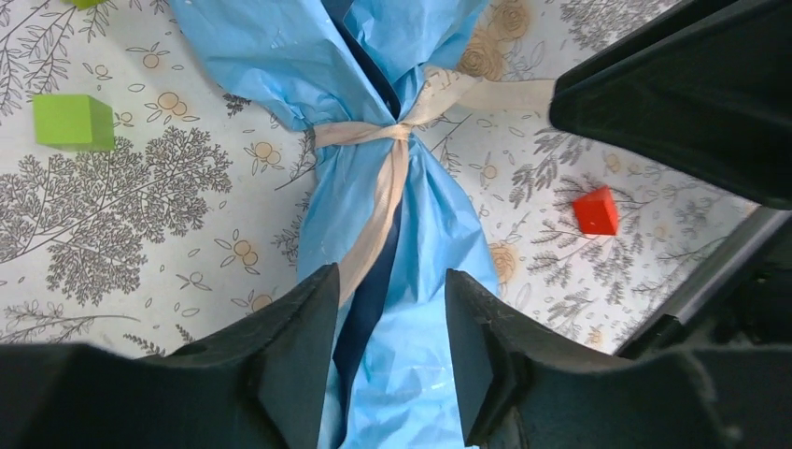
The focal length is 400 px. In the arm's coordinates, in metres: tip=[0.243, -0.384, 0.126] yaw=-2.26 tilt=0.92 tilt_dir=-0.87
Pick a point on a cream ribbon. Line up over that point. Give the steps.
Cream ribbon: pixel (452, 88)
Where the gripper would land: (373, 270)
Error right in the picture: about 0.038 m
Error up in the picture: about 0.089 m
Picture right, in the arm's axes = (cos(yaw), sin(yaw)) = (cos(-2.26), sin(-2.26)) = (-0.636, -0.772)
Picture up, in the arm's axes = (-sin(yaw), cos(yaw)) = (0.772, -0.636)
Move = error right * picture right + error up * picture up = 0.038 * (-0.636, -0.772) + 0.089 * (0.772, -0.636) = (0.045, -0.086) m
Target = tip + move = (0.243, -0.384) + (0.045, -0.086) = (0.288, -0.470) m
Length of the move = sqrt(0.045^2 + (-0.086)^2) = 0.097 m
Already lined up (within 0.02 m)? 0.097 >= 0.02, so no
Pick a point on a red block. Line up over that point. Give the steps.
Red block: pixel (595, 206)
Where the gripper would land: (373, 270)
Error right in the picture: about 0.161 m
Error up in the picture: about 0.038 m
Picture right, in the arm's axes = (cos(yaw), sin(yaw)) = (cos(-2.26), sin(-2.26)) = (-0.636, -0.772)
Picture up, in the arm's axes = (-sin(yaw), cos(yaw)) = (0.772, -0.636)
Move = error right * picture right + error up * picture up = 0.161 * (-0.636, -0.772) + 0.038 * (0.772, -0.636) = (-0.073, -0.148) m
Target = tip + move = (0.243, -0.384) + (-0.073, -0.148) = (0.170, -0.532) m
Length of the move = sqrt((-0.073)^2 + (-0.148)^2) = 0.165 m
Already lined up (within 0.02 m)? 0.165 >= 0.02, so no
